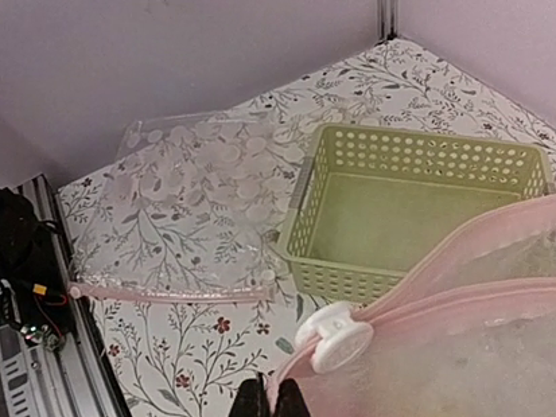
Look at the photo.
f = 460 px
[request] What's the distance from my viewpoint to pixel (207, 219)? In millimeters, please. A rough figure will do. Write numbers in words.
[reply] five hundred ninety-nine millimetres
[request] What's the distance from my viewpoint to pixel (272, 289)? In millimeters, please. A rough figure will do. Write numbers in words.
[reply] five hundred nineteen millimetres
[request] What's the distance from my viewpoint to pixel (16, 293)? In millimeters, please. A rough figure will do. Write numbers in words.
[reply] five hundred twenty millimetres
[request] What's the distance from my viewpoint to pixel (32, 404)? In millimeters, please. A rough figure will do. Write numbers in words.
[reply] four hundred forty-two millimetres
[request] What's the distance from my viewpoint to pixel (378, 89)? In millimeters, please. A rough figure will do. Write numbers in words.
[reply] seven hundred forty-seven millimetres
